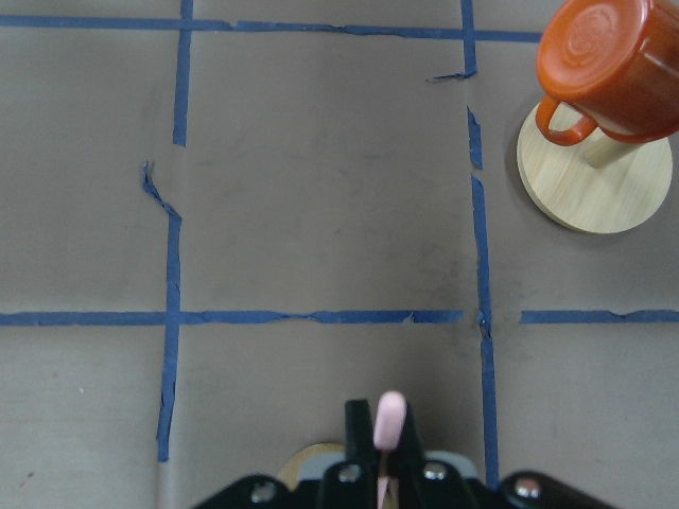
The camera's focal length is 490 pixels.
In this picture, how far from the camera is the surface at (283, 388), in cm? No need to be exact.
36
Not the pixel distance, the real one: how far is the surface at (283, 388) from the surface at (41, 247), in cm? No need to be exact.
21
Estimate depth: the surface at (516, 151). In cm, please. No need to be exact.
40
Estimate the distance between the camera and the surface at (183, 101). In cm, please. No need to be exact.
39
